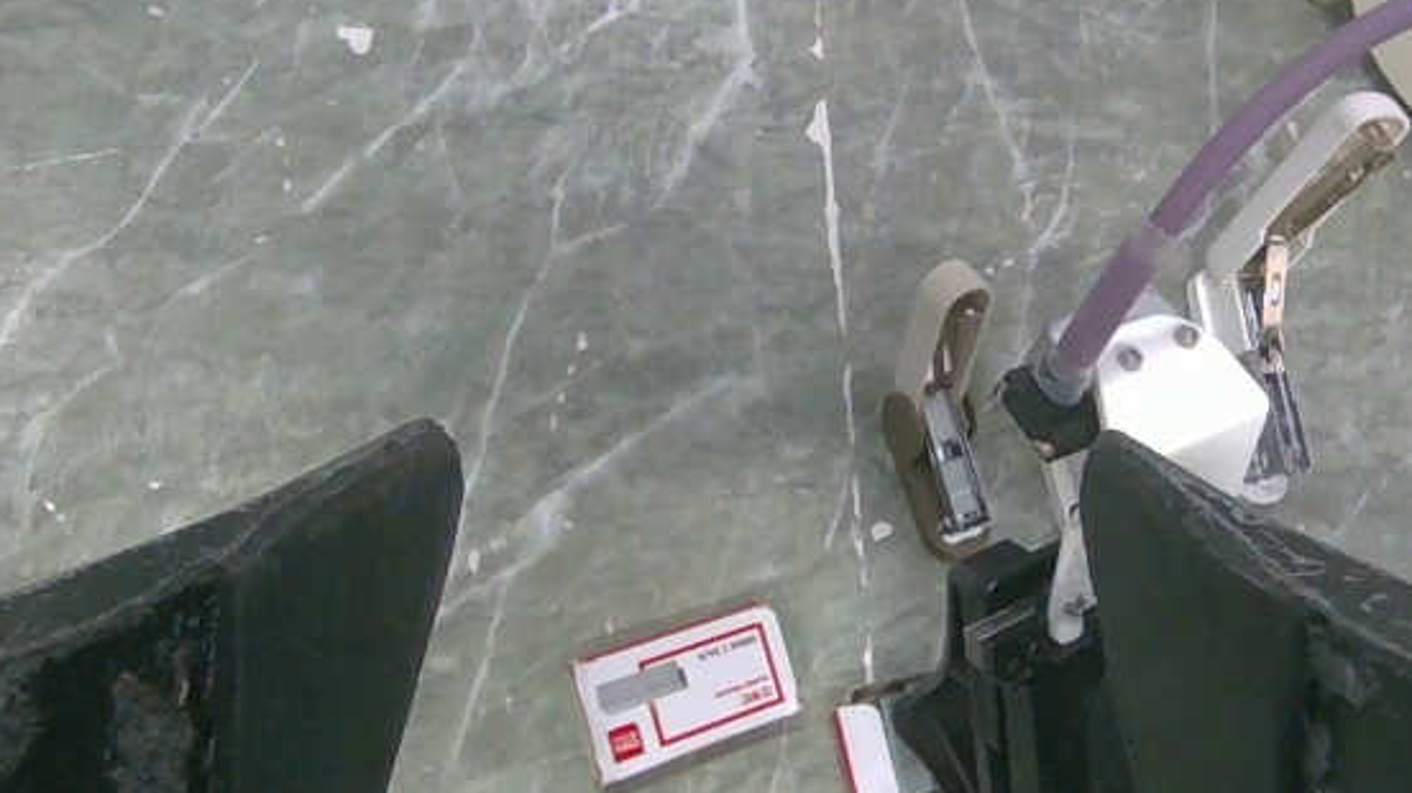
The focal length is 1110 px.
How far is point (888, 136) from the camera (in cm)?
46.5
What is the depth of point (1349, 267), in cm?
54.2
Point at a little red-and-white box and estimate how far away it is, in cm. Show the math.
Position in the image: (689, 686)
Endpoints: (588, 725), (785, 662)
Size in pixels = sqrt((785 - 588)^2 + (725 - 662)^2) = 207 px
Actual size: about 6.6 cm
Depth = focal length * actual size / size in pixels = 1110 * 6.6 / 207 = 35.4 cm
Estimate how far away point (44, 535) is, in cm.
31.4
